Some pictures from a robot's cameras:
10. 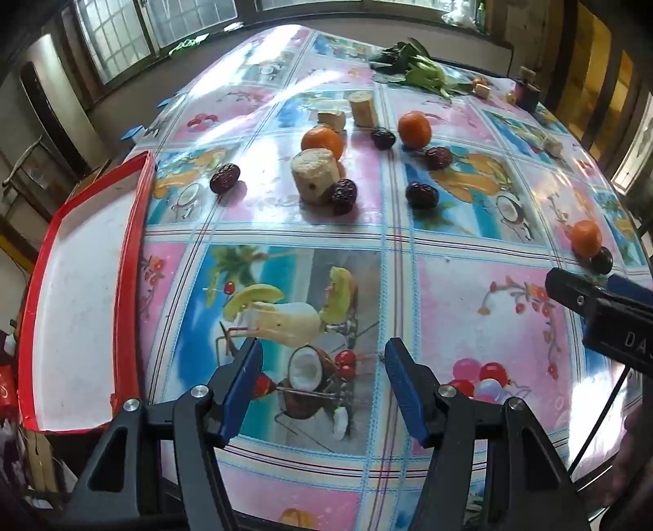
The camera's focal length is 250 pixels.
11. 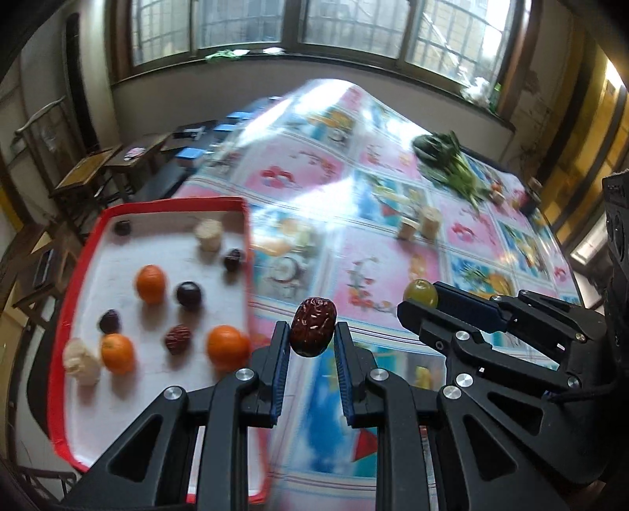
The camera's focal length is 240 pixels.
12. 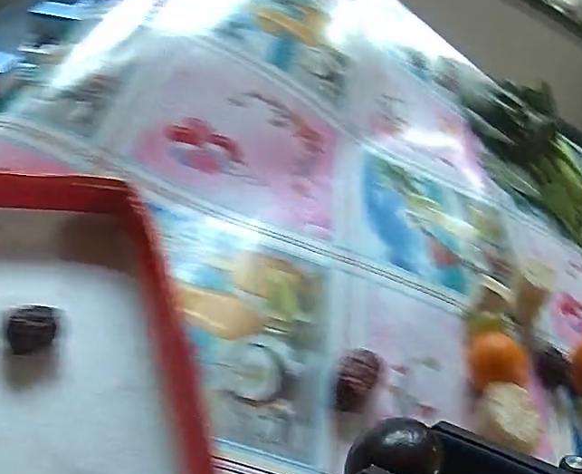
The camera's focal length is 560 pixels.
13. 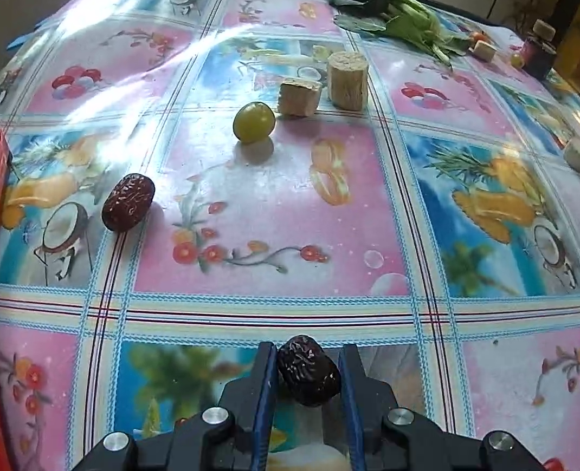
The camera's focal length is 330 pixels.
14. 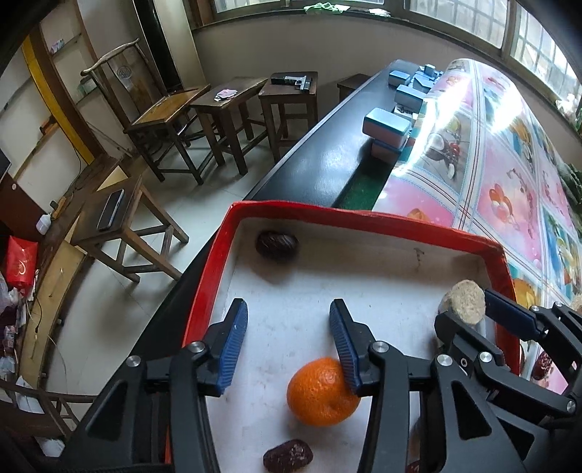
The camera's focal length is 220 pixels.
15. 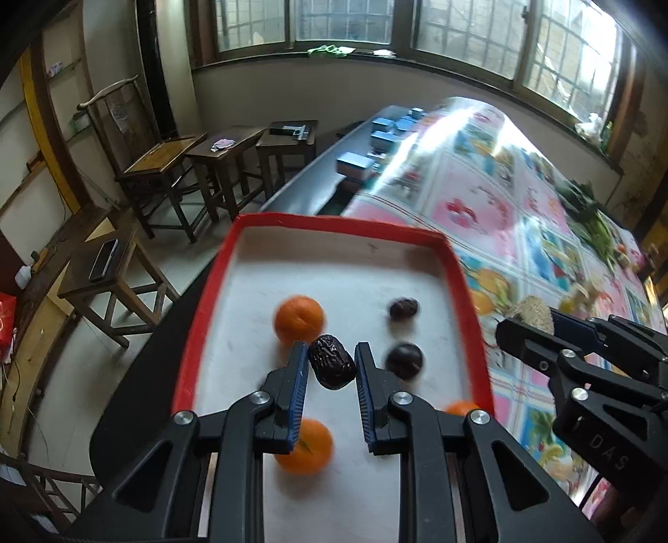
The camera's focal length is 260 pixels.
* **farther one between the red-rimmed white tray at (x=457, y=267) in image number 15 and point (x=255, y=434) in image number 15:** red-rimmed white tray at (x=457, y=267) in image number 15
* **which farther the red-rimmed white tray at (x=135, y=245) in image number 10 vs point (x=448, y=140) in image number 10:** point (x=448, y=140) in image number 10
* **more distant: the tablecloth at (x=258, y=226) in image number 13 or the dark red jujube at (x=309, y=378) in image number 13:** tablecloth
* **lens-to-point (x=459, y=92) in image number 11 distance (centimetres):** 90
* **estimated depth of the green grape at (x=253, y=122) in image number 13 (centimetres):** 18
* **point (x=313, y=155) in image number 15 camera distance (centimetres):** 102
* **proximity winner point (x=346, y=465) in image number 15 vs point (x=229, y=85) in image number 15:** point (x=346, y=465) in image number 15
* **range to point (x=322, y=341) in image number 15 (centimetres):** 12
